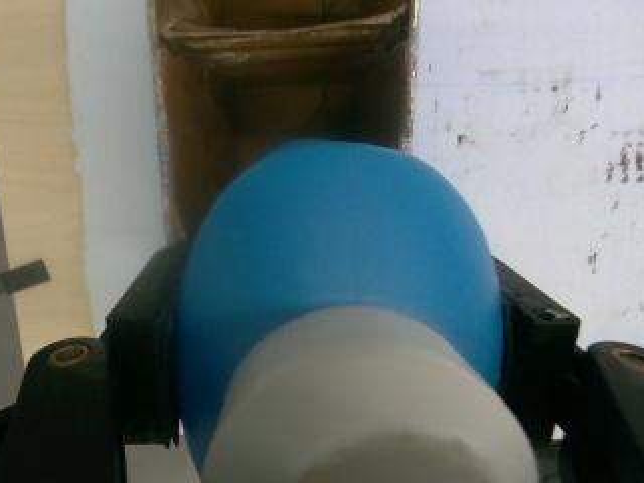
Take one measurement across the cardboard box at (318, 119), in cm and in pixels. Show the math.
Actual size ≈ 10.2 cm
Edge pixels: (159, 119), (411, 119)
Size in the image = 411 - 159 = 252 px
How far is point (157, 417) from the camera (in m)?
0.076
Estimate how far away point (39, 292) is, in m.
0.399
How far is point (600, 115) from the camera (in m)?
0.324
